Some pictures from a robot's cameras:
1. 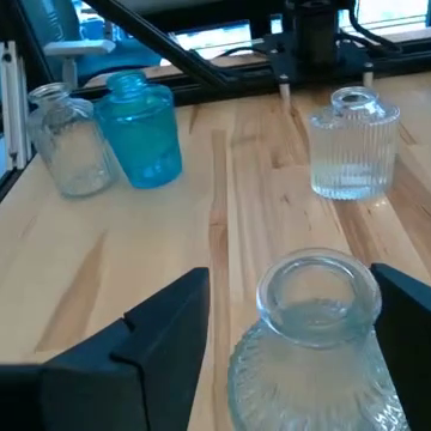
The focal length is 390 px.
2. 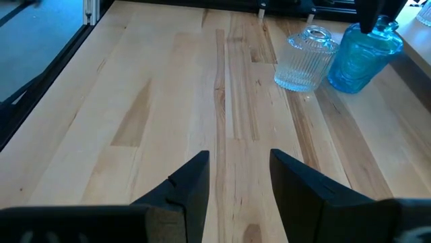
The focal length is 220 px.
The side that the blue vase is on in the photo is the right.
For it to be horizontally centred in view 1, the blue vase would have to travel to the right.
